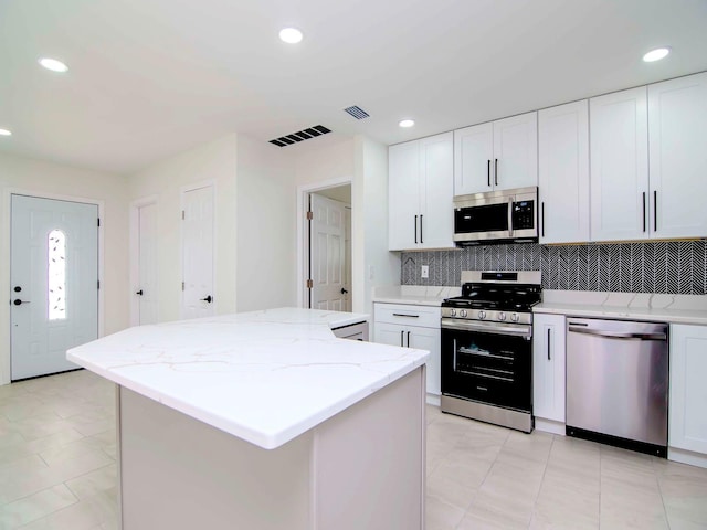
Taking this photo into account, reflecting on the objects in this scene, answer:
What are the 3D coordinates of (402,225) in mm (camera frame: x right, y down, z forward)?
(524, -418, 3654)

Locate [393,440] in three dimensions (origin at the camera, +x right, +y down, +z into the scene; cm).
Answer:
(14, 61, 120)

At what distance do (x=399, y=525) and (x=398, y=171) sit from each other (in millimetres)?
3145

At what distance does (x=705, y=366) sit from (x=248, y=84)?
3505 mm

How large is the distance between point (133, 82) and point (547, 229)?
3.37 m

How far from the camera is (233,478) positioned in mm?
1040

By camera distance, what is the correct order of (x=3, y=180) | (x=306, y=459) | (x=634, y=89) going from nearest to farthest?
(x=306, y=459)
(x=634, y=89)
(x=3, y=180)

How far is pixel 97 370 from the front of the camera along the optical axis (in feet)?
3.83

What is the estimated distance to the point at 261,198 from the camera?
143 inches

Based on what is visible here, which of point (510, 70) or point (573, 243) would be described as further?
point (573, 243)

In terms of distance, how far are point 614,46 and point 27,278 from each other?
5.96 m

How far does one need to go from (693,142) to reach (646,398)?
1761mm

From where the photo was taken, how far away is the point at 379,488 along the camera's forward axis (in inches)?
44.1

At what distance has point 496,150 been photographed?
308 cm

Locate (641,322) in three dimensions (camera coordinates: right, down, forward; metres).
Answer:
(1.90, 0.38, 2.26)

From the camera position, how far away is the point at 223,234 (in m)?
3.49

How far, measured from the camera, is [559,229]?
2.81m

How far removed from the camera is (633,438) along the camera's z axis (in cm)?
229

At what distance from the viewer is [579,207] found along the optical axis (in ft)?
8.96

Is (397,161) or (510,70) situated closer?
(510,70)

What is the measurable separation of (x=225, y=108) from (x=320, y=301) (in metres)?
2.28

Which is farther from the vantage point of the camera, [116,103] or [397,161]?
[397,161]

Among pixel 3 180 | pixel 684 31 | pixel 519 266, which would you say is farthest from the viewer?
pixel 3 180
